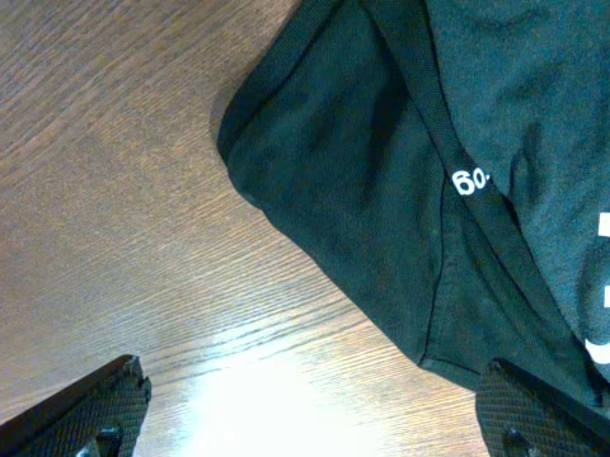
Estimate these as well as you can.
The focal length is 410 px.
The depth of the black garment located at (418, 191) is 0.184 m.
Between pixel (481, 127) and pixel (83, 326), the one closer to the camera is pixel (481, 127).
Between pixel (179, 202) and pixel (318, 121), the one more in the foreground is pixel (318, 121).
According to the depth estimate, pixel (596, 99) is 0.149 m from the camera.
